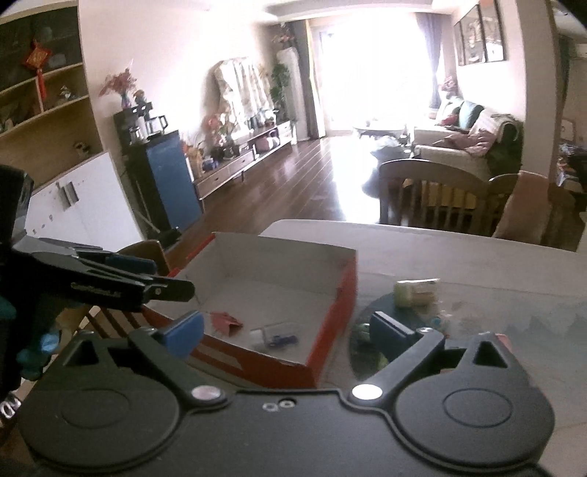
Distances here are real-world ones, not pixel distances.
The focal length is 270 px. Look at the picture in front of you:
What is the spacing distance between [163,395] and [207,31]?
3.813 metres

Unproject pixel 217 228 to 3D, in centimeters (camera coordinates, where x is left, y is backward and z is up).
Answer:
(63.3, -242.1, 20.8)

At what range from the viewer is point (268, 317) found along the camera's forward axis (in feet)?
1.517

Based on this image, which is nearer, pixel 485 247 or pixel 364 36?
pixel 485 247

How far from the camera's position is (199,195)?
2.550 meters

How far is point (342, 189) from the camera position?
107.57 inches

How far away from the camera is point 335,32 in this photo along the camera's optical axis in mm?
3545

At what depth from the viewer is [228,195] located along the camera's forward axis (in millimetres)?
3023

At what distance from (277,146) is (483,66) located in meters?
3.088

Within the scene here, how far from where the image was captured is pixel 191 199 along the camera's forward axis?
7.953 ft

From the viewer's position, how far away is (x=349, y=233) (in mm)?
641

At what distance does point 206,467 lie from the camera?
0.122 ft

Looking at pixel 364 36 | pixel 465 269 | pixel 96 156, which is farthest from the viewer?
pixel 364 36

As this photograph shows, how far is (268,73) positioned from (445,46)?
301.7 cm

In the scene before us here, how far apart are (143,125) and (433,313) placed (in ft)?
8.324

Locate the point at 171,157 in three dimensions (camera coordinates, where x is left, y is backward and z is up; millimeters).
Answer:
(995, -2107, 810)

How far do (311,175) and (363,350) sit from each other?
296.2 centimetres

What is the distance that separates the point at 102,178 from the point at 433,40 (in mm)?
4839

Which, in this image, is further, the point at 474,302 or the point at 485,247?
the point at 485,247

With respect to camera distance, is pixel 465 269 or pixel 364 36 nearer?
pixel 465 269

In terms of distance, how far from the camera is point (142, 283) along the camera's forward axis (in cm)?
16.5

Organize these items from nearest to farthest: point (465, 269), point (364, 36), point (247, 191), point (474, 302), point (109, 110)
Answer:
point (474, 302)
point (465, 269)
point (109, 110)
point (247, 191)
point (364, 36)

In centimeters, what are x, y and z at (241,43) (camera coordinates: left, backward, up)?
(67.4, -311.8, 305.0)
